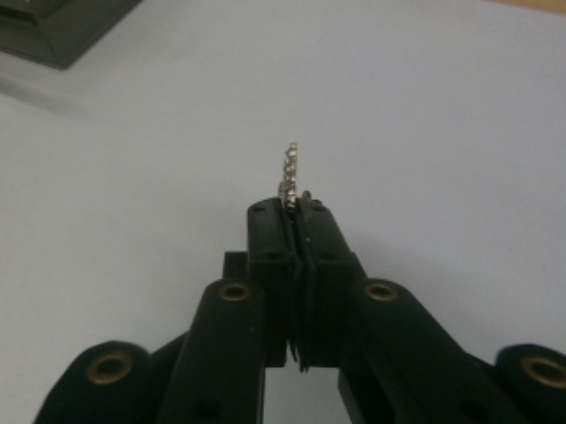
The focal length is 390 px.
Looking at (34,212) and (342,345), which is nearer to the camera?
(342,345)

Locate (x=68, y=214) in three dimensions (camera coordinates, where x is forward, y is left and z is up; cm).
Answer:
(19.1, 11.3, -0.1)

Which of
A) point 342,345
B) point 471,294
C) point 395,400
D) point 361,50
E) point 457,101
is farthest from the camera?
point 361,50

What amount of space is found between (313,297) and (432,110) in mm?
196

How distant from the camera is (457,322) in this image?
0.563 feet

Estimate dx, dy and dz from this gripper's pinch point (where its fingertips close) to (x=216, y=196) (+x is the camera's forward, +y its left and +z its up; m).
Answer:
(0.088, 0.033, 0.016)

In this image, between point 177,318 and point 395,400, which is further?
point 177,318

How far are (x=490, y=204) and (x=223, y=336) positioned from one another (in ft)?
0.608

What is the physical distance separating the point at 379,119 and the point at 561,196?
101 millimetres

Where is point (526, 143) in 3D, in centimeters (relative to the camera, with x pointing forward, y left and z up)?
(22.8, -13.5, 3.8)

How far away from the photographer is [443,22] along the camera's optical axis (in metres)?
0.286

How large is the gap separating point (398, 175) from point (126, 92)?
0.576 ft

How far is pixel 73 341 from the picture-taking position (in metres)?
0.157

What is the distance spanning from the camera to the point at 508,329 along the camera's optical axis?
17.1 cm

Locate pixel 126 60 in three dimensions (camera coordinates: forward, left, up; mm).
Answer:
(257, 109, 105)

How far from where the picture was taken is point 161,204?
0.645ft

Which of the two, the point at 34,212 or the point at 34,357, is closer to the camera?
the point at 34,357

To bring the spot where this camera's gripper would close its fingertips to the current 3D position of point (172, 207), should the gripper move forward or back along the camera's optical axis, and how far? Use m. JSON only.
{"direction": "forward", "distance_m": 0.083}

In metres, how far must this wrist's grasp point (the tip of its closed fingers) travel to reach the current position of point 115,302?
0.098

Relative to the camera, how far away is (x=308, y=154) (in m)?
0.218

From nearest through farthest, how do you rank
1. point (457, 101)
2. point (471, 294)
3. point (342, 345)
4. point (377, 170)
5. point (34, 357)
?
point (342, 345) < point (34, 357) < point (471, 294) < point (377, 170) < point (457, 101)

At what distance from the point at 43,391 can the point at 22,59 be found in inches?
9.11

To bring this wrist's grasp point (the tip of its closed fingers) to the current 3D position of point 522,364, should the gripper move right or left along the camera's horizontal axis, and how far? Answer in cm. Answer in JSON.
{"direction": "right", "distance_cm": 3.8}

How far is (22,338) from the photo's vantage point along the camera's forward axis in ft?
0.514

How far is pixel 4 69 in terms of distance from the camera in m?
0.251

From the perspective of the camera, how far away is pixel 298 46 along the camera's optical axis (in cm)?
26.9

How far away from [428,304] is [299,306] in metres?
0.110
